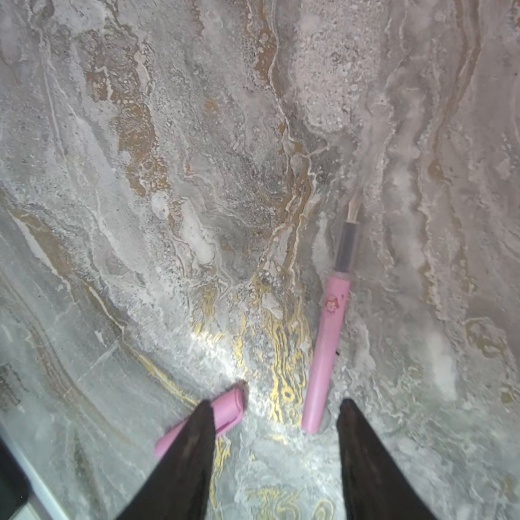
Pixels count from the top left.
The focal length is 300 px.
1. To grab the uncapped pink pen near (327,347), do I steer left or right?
right
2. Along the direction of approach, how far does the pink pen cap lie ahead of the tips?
0.049 m
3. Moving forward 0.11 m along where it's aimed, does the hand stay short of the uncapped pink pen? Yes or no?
no
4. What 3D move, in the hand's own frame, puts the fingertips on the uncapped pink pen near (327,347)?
0.029 m to the right, then 0.031 m down, then 0.061 m forward
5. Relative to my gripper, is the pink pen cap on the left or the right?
left
